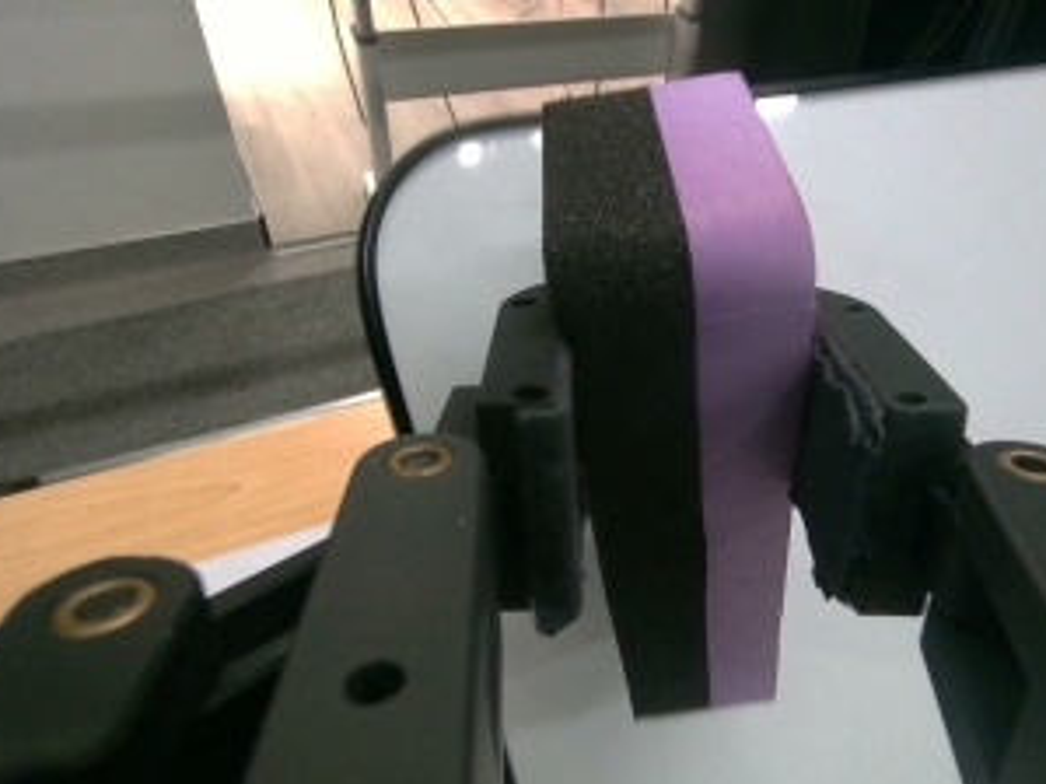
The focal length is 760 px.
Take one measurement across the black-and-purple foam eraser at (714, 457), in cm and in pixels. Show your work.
Actual size ≈ 11.0 cm
Edges: (650, 90), (757, 696)
Size in the image = √((757 − 650)² + (696 − 90)²) = 615 px
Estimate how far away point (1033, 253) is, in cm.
22.2
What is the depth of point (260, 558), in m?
0.37
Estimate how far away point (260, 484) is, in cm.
41.7
